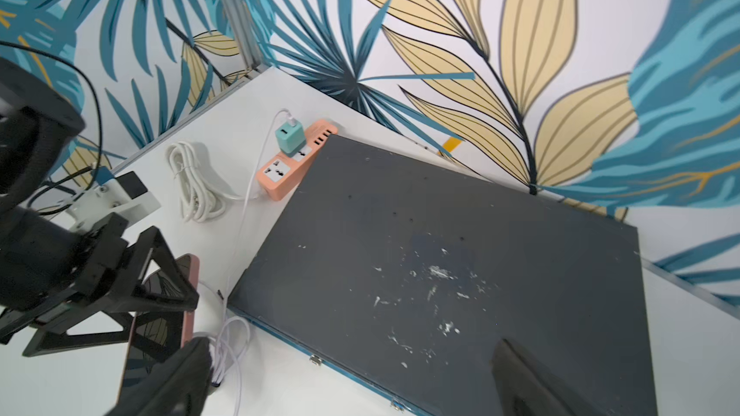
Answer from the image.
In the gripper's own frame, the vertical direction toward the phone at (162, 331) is down.
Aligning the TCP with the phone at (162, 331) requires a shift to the left.
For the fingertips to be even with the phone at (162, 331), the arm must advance 11 cm.
